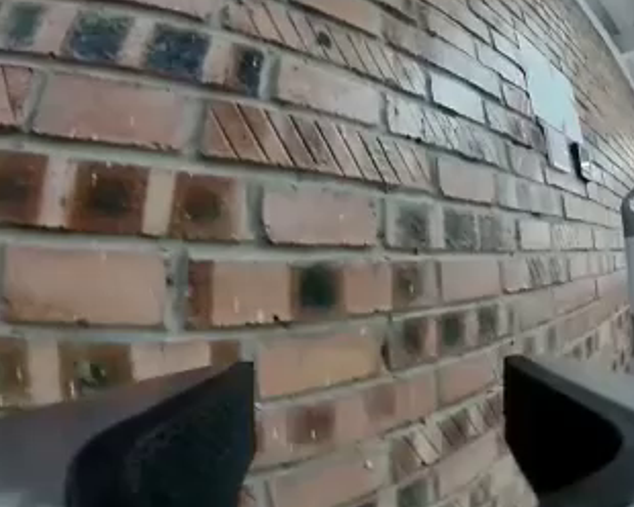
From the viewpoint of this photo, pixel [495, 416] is 34.6 centimeters away.
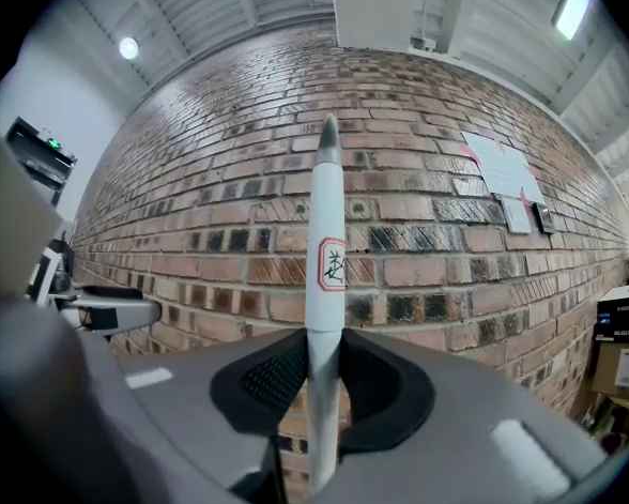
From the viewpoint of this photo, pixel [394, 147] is 30.4 centimeters away.
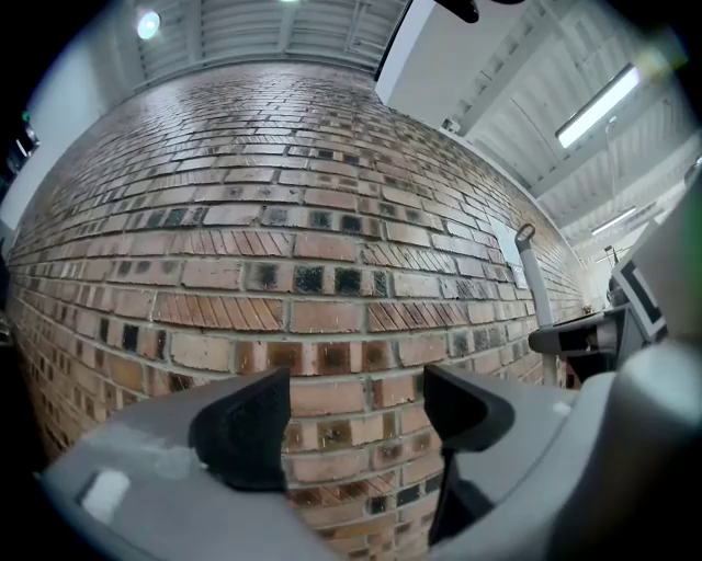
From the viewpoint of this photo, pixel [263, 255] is 24.9 centimeters away.
